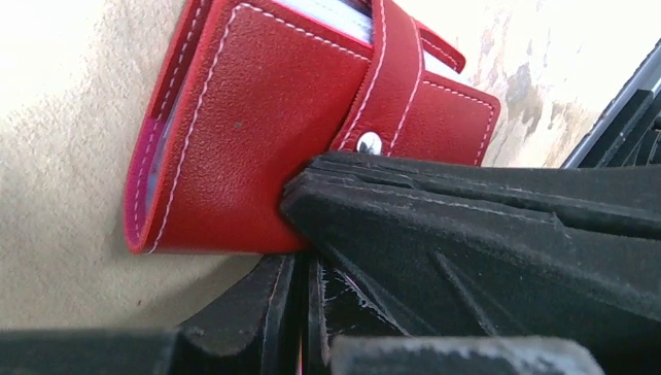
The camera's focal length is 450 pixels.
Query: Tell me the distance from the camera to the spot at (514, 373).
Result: 3.2 cm
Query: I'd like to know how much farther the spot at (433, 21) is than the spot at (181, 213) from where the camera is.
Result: 6.6 cm
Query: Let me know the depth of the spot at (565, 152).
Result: 29.4 cm
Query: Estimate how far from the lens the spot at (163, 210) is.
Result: 10.0 cm
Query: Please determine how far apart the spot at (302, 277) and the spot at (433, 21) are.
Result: 11.4 cm
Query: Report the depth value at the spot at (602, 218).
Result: 9.7 cm
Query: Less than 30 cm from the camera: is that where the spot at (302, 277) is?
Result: yes
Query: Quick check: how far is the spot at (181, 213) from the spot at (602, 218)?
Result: 9.4 cm
